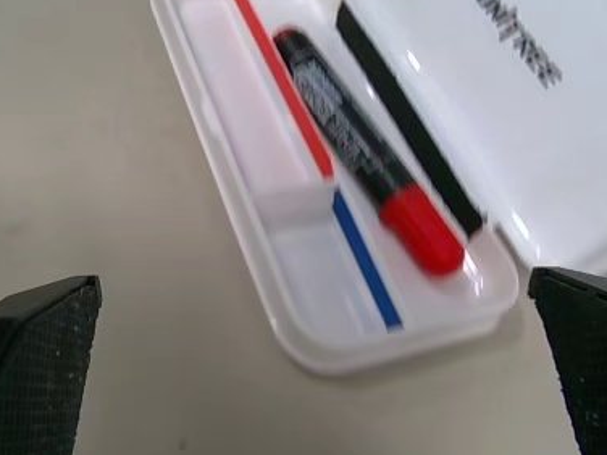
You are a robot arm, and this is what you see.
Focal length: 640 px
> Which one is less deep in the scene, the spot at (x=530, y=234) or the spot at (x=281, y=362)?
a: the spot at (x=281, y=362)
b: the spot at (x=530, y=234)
a: the spot at (x=281, y=362)
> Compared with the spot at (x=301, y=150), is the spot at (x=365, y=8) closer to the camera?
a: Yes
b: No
b: No
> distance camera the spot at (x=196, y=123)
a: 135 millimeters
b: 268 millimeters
b: 268 millimeters
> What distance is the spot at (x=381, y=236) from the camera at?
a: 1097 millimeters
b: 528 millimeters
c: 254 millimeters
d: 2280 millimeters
c: 254 millimeters
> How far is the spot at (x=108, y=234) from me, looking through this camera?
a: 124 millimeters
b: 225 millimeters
b: 225 millimeters
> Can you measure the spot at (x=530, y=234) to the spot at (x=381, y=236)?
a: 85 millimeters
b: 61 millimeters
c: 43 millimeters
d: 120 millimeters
b: 61 millimeters
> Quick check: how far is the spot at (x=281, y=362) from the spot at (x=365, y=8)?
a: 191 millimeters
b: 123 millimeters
a: 191 millimeters
